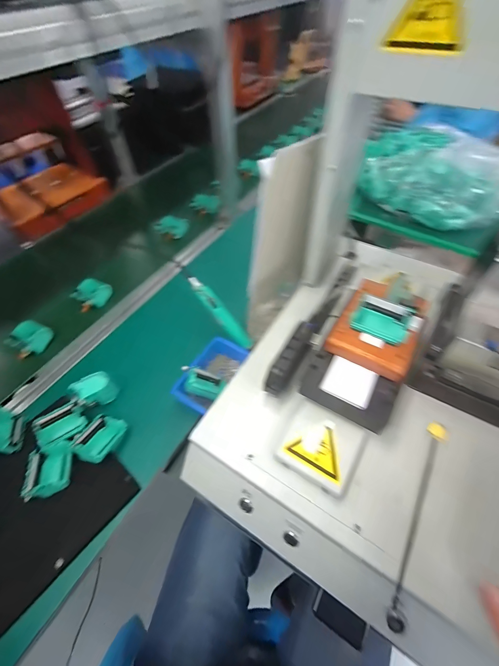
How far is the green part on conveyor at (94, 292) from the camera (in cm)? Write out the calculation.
Edges: (70, 294), (112, 294)
Real size ≈ 10.5 cm
Apparent size = 112 − 70 = 42 px
Focal length ≈ 290 px
Depth = focal length × real size / apparent size = 290 × 10.5 / 42 = 72.5 cm
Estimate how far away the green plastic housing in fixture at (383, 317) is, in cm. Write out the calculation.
Edges: (354, 310), (412, 330)
Real size ≈ 8.3 cm
Apparent size = √((412 − 354)² + (330 − 310)²) = 61 px
Depth = focal length × real size / apparent size = 290 × 8.3 / 61 = 39.5 cm
